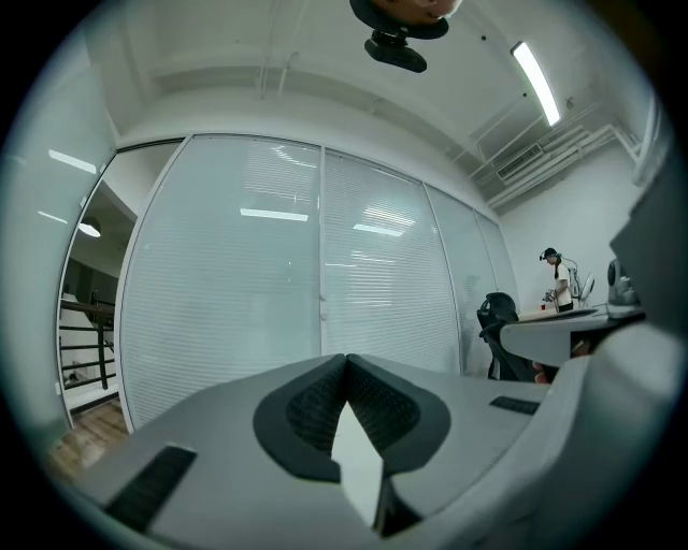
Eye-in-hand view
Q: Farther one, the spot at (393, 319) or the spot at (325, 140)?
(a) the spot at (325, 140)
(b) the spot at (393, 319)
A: a
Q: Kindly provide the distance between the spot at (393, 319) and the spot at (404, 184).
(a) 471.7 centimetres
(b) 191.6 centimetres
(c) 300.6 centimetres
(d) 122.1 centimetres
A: d
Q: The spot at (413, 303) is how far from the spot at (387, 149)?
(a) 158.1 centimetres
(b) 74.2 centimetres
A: a
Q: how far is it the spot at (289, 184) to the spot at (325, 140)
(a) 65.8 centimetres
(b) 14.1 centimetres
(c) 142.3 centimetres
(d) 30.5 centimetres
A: a
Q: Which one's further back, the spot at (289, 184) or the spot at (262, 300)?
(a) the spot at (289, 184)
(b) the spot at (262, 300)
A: a
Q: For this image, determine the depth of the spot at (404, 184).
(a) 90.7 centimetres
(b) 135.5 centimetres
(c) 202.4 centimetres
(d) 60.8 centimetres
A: b
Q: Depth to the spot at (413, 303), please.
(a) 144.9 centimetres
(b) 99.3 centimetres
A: b
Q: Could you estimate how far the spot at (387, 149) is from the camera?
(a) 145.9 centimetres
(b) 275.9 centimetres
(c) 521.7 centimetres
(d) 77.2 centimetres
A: a
